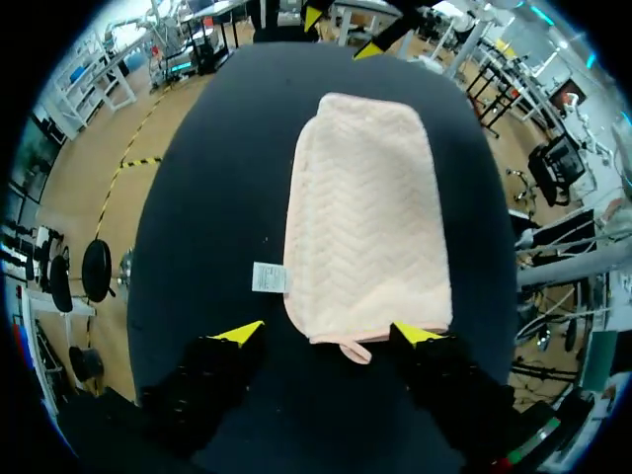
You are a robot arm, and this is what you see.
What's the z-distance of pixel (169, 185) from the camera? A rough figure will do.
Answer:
24 cm
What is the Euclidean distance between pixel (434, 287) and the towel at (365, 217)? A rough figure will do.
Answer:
12 cm
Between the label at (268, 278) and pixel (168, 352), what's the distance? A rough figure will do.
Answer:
18 cm
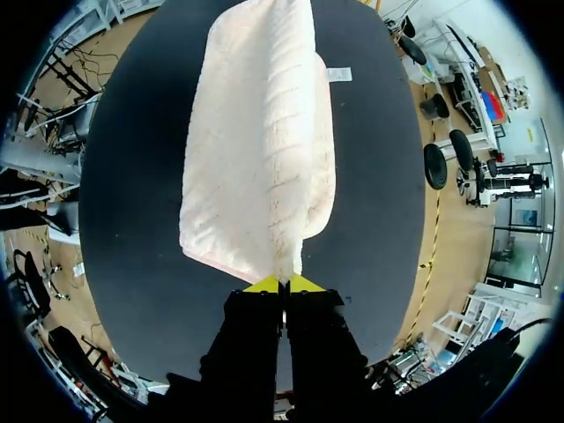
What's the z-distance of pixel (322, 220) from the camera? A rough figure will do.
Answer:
25 cm
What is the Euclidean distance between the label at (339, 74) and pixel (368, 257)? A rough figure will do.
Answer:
33 cm
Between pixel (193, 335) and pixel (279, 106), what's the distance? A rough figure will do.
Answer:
33 cm
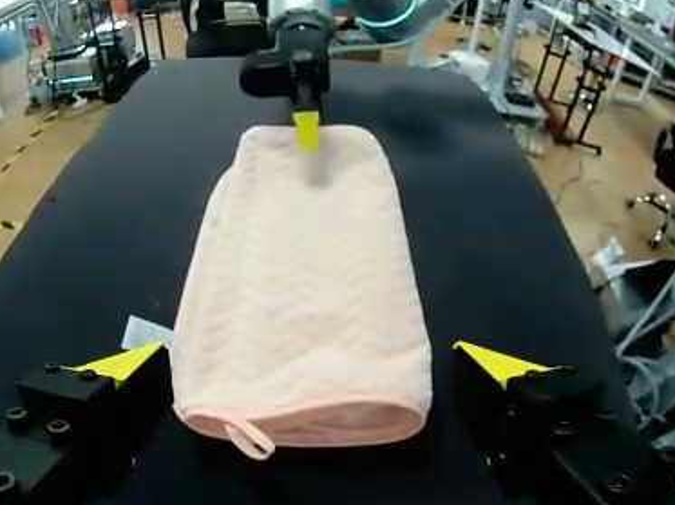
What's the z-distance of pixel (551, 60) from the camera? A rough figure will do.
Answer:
264 cm
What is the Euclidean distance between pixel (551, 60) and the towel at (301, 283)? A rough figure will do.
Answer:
341 cm
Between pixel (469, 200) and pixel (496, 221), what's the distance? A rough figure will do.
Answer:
4 cm
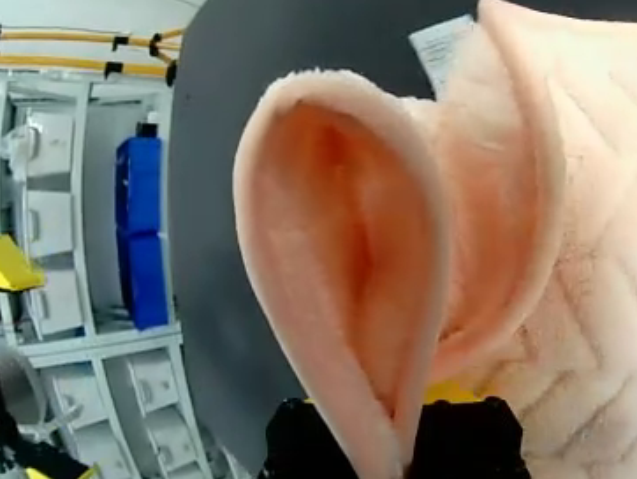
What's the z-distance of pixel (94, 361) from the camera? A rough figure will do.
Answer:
147 cm
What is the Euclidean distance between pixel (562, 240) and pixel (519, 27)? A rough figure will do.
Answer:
10 cm
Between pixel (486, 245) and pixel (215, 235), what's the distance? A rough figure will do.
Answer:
33 cm
